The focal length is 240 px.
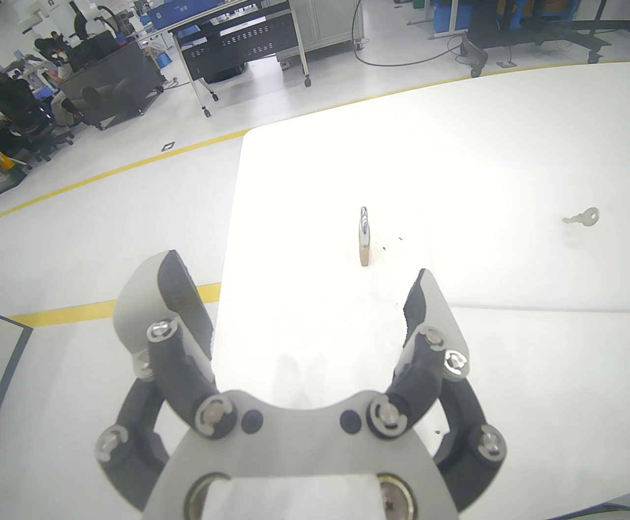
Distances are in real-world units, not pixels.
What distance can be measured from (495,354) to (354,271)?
14.9 centimetres

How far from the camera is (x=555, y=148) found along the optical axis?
0.30 meters

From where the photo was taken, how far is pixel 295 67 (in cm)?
259.2

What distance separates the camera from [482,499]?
15.2 centimetres

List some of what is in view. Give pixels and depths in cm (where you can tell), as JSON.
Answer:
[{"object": "padlock", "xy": [365, 240], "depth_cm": 23.6}, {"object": "key", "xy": [584, 216]}]

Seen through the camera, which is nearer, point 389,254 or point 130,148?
point 389,254

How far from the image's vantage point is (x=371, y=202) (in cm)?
31.8

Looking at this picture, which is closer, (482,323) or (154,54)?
(482,323)

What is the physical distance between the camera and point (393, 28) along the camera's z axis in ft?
8.96

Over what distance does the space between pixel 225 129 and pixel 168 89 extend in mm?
2188

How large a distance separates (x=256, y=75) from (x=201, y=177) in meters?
1.87

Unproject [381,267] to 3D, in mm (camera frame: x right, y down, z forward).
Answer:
(86, 8, 265)

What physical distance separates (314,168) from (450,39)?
10.431 feet

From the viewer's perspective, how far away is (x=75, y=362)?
1.14m

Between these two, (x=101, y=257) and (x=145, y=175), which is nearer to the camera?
(x=101, y=257)

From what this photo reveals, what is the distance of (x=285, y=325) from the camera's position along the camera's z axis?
0.26m

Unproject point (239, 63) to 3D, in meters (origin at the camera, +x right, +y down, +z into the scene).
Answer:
(-0.599, -1.792, 2.058)

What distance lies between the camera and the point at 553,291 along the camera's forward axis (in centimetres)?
21.1
